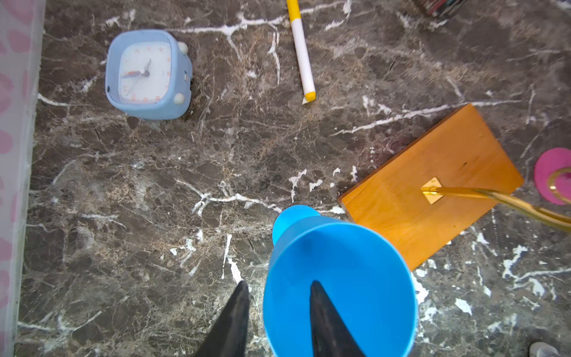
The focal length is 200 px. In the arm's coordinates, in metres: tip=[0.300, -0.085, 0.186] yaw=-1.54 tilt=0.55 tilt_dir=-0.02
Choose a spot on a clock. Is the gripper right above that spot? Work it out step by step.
Clock: at (148, 73)
Spot straight below the gripper: (275, 282)
Gap right in the image ≈ -0.146 m
Gap up in the image ≈ 0.180 m
Image right, in the arm's axes = (cos(yaw), sin(yaw)) = (cos(-1.54), sin(-1.54)) = (0.031, -1.000)
Image up, in the arm's axes = (-sin(yaw), cos(yaw)) = (1.000, 0.031)
Move = gap right × image right + gap up × image up = -0.146 × (0.031, -1.000) + 0.180 × (1.000, 0.031) = (0.175, 0.152) m
Goal = tip + move = (0.300, -0.085) + (0.175, 0.152) = (0.475, 0.067) m
Distance to move = √(0.175² + 0.152²) = 0.232 m
Lined up (within 0.02 m)? 0.232 ≥ 0.02, so no
